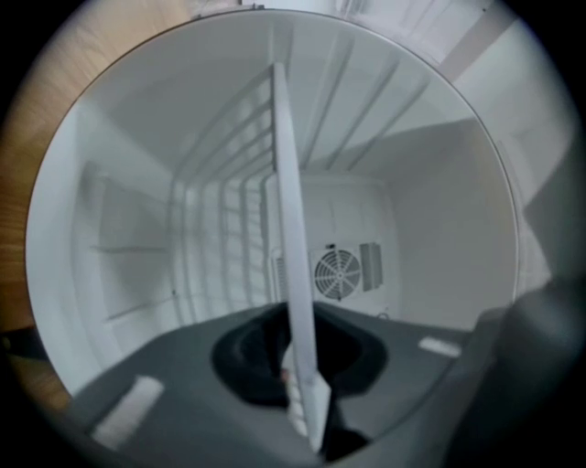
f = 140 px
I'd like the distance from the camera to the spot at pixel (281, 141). About 75 mm.
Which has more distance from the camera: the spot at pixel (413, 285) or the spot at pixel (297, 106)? The farther one is the spot at pixel (413, 285).
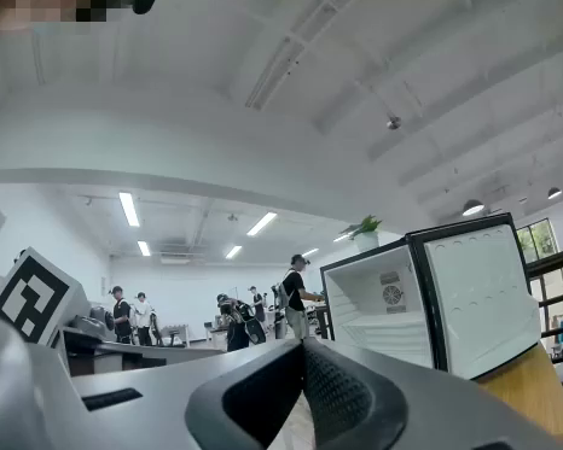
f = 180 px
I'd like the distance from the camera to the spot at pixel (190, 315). About 4552 mm.
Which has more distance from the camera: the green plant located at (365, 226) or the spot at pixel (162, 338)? The farther one is the spot at pixel (162, 338).
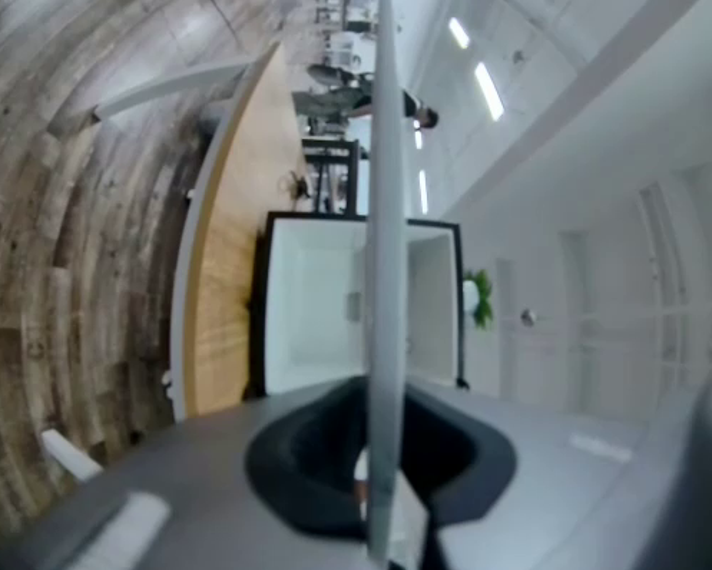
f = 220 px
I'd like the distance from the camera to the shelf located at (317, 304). About 636 mm.
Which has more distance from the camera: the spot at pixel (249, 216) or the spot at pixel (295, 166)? The farther one is the spot at pixel (295, 166).
